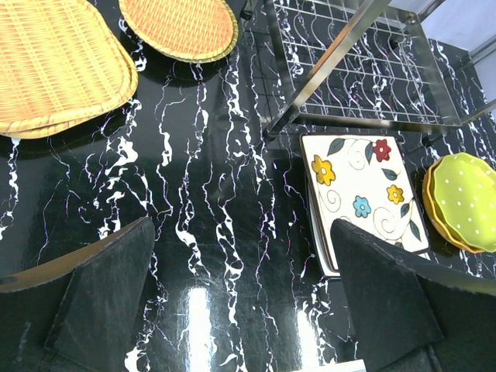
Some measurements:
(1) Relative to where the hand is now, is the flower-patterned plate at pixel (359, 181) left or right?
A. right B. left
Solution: A.
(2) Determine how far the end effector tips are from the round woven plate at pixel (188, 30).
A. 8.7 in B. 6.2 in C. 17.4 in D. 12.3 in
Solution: C.
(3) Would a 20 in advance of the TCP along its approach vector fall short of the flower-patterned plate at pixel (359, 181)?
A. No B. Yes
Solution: A.
